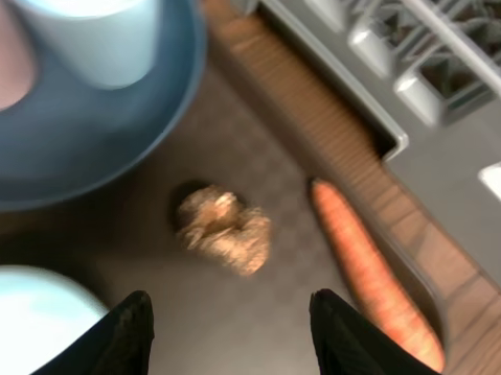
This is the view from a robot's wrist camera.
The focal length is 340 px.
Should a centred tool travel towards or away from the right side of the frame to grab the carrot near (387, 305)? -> towards
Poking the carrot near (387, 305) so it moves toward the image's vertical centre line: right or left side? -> right
